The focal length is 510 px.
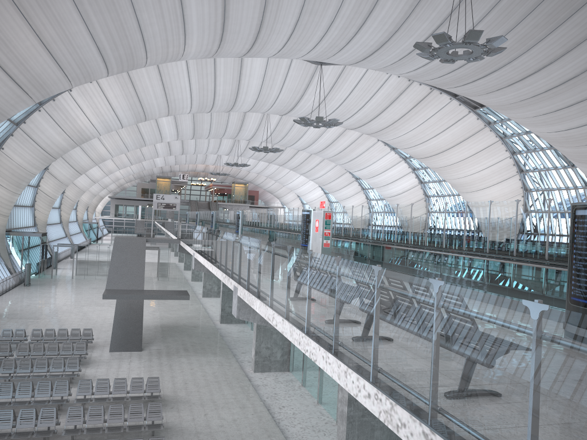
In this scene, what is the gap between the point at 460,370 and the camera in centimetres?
333

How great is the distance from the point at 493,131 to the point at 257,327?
35.0 m

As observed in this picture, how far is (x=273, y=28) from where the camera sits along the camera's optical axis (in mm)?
27214

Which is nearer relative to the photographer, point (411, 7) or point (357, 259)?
point (357, 259)

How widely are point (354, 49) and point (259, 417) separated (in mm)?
22378

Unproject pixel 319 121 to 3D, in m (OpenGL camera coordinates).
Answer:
(2.00, 7.60, -39.06)

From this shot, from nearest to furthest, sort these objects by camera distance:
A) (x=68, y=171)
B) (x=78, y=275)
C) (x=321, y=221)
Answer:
1. (x=321, y=221)
2. (x=78, y=275)
3. (x=68, y=171)

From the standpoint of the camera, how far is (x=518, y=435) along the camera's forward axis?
2.79 metres

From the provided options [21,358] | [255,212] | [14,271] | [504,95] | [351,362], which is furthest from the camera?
[14,271]

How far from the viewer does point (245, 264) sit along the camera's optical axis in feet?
34.2

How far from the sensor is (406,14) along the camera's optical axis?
88.4ft

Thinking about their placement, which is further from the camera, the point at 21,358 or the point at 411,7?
the point at 411,7

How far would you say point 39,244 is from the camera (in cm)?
4596

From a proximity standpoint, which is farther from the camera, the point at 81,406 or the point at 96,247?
the point at 96,247

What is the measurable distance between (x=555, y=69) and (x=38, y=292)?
3862 centimetres

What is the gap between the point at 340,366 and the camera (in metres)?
5.30

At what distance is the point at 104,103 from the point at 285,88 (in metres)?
14.9

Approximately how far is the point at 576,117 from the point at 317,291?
3429cm

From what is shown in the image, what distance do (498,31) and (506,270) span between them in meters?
22.8

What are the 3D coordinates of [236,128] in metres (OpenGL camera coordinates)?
(-7.02, 11.32, -62.57)

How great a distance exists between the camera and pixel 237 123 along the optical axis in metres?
61.5

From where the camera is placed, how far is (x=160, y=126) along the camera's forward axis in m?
59.0

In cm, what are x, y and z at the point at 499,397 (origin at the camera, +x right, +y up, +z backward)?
(120, -103, -296)
